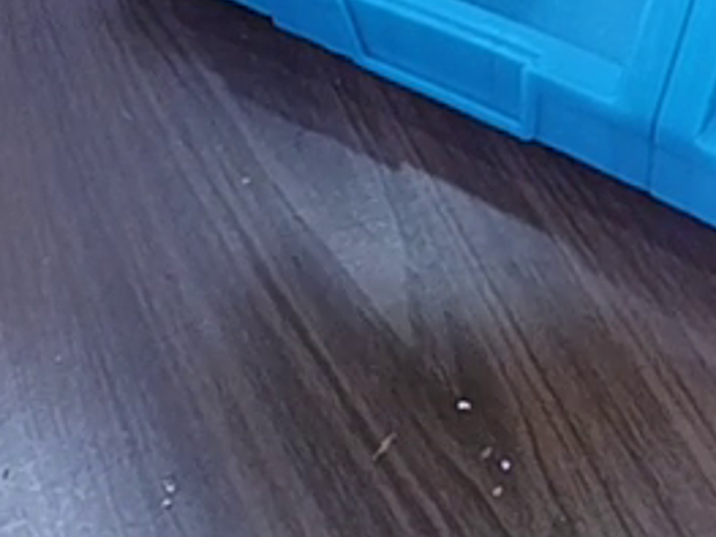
What's the distance from my viewpoint to the spot at column 142, row 336?

about 29.7 cm

Going by depth from the camera, is the spot at column 279, row 143 the nearer one relative to the spot at column 548, row 282?

no

What's the z-distance of the spot at column 714, row 320 from the camera?

about 25.7 cm

Is the distance from the camera to the spot at column 99, row 140 smaller than the distance from the camera to the spot at column 240, row 303?

no

Kindly provide the distance between the spot at column 548, row 282 and the spot at column 240, row 303.

about 9.7 cm

Work out how far the spot at column 186, row 276 is from the camera's viewpoint.

about 30.6 cm

